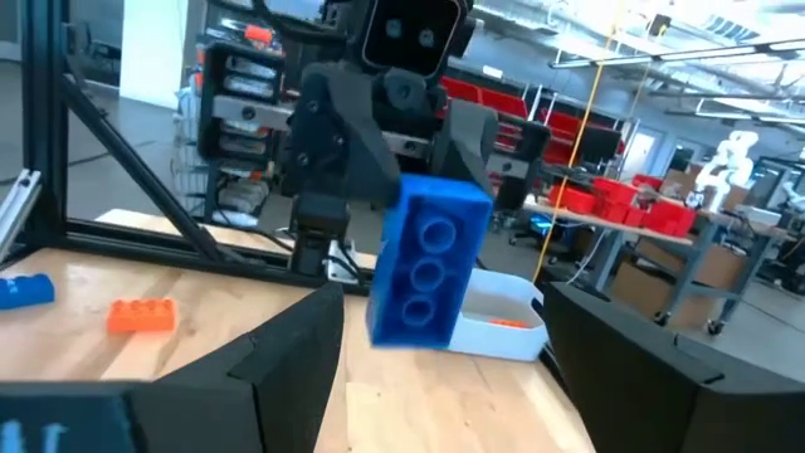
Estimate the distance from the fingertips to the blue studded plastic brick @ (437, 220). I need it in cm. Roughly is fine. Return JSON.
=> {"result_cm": 4}
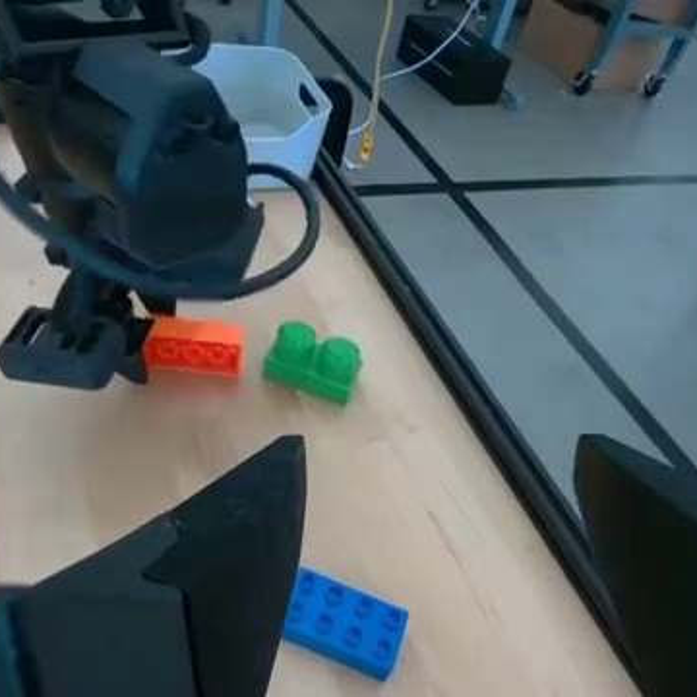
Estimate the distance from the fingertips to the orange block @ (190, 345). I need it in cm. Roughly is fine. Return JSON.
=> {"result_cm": 33}
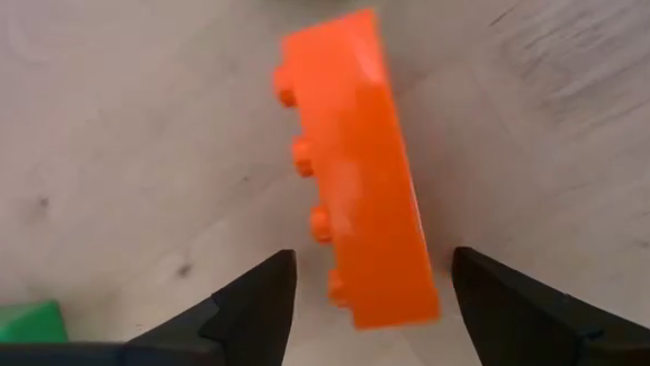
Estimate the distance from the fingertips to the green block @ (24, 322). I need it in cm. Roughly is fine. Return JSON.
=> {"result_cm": 11}
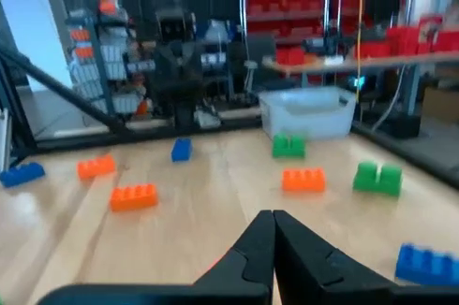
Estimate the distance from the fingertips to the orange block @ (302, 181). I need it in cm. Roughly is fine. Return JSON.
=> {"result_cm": 35}
